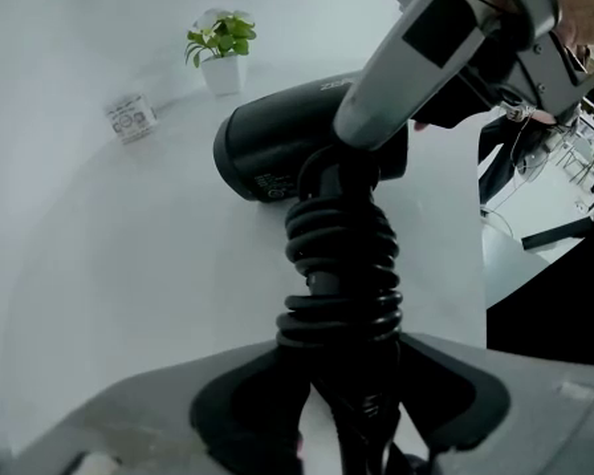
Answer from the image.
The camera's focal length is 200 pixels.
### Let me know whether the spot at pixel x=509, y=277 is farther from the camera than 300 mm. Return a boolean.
true

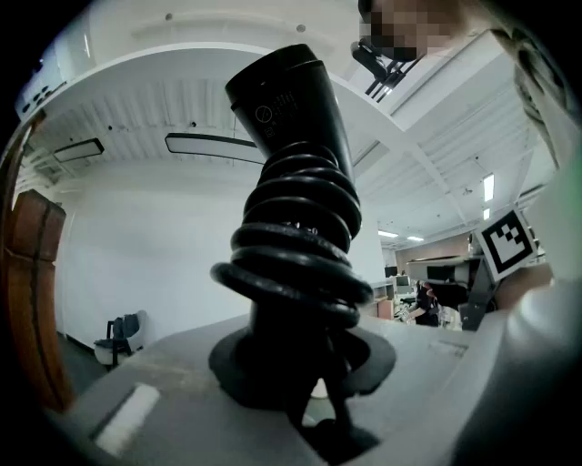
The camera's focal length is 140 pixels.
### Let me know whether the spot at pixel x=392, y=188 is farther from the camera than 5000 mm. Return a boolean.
false

